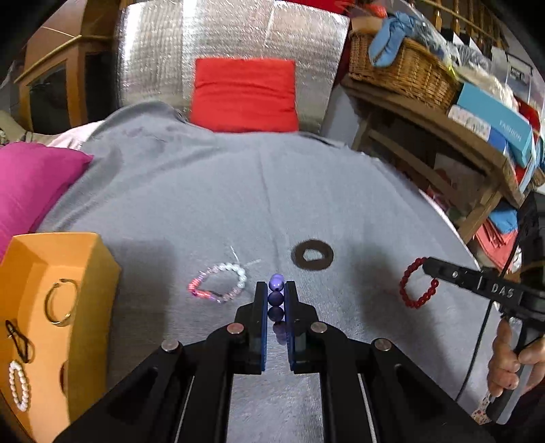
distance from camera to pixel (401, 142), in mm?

871 millimetres, roughly.

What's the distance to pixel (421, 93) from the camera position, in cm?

Its depth is about 42.1 centimetres.

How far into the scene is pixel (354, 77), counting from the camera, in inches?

23.1 inches, roughly.

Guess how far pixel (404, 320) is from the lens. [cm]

It's about 20.3 centimetres away.

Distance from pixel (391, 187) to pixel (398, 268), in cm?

Looks like 26.8 centimetres.

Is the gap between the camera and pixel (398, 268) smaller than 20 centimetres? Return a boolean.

False

